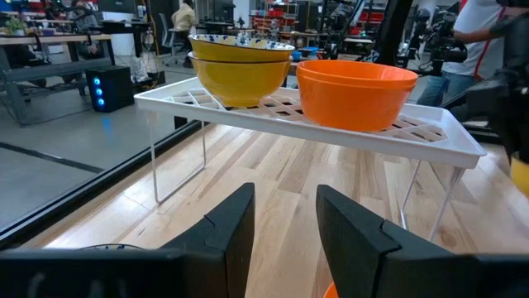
The plain orange bowl seen at [344, 107] - right of the hand or not? Yes
Forward distance along the gripper's pointing direction, fingertips to the white rack seen at [412, 133], in centimeters? Leave out the unit. 16.8
Are the gripper fingertips closer than 43cm to the patterned bowl seen at [216, 48]? Yes
Still short of the plain orange bowl seen at [344, 107] after the jaws advance 27cm straight ahead? No
My fingers vs the white rack seen at [412, 133]: how far apart, left to right, in centimeters? Leave out the unit. Use signs: + is right. +13.9
